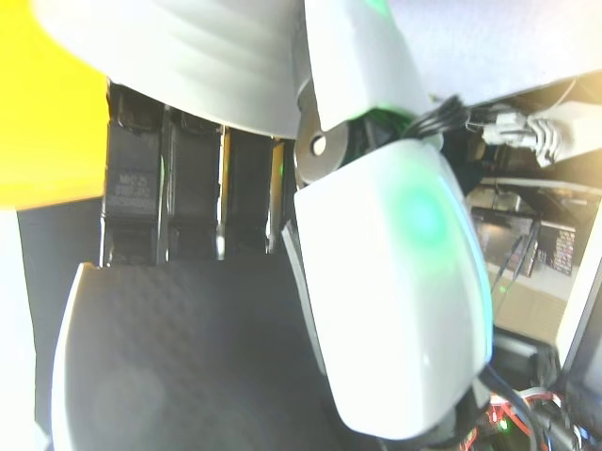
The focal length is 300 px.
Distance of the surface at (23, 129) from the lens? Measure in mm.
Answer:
137 millimeters
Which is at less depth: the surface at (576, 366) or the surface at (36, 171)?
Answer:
the surface at (36, 171)
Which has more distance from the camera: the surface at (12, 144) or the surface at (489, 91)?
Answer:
the surface at (489, 91)
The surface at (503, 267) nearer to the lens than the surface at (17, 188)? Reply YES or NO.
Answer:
NO
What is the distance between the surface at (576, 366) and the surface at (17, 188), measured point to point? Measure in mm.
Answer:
574 millimeters
